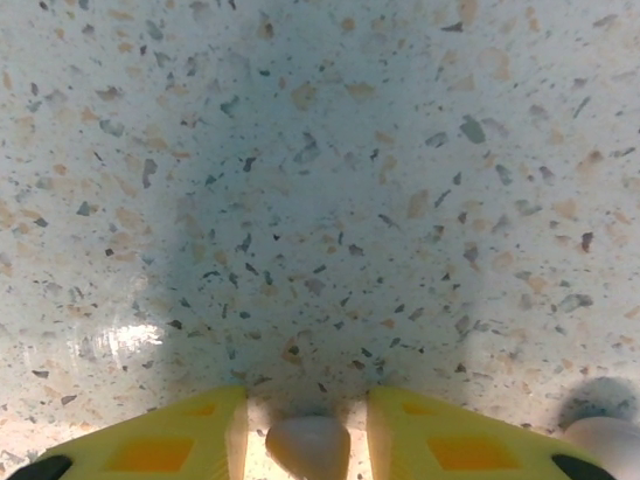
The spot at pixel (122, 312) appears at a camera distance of 8.5 cm.
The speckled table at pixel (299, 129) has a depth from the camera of 7.5 cm.
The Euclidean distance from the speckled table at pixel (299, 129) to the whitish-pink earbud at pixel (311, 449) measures 5.8 cm.
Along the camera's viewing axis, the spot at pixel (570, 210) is 8.0 cm out.
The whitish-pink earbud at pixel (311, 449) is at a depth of 8.5 cm.
